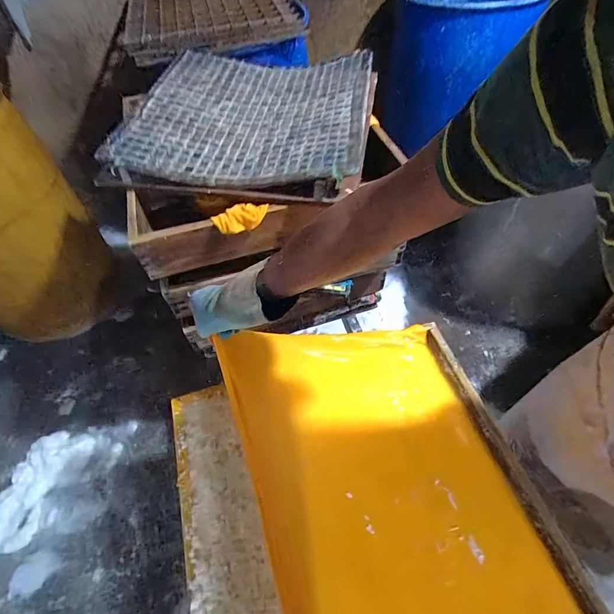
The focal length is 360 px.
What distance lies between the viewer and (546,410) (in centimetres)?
66.5

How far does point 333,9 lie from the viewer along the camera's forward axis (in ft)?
5.165

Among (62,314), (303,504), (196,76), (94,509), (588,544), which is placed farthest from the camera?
(62,314)

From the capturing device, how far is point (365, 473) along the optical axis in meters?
0.593

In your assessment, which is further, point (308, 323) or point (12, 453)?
point (12, 453)

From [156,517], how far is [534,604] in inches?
42.93

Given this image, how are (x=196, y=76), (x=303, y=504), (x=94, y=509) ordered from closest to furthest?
1. (x=303, y=504)
2. (x=196, y=76)
3. (x=94, y=509)

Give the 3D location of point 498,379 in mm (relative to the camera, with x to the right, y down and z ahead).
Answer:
(742, 282, 1407)

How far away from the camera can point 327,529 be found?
1.797ft

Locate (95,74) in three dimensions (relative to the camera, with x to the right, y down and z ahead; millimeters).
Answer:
(-777, -855, 1324)

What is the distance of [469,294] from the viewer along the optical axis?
159.6 cm

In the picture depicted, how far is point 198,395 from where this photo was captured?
0.694 meters

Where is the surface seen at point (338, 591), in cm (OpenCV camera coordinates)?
(4.5, 39.8, 50.7)

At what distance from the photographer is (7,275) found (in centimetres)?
127.6

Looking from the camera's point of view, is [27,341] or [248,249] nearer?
[248,249]

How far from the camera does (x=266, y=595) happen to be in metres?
0.519

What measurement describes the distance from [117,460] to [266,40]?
1.448 m

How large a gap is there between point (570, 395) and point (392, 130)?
1219mm

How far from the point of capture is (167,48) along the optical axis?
96.1 cm

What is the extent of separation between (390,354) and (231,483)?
1.240 ft

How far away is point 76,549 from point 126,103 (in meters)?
1.307

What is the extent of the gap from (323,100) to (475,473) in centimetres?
79.2
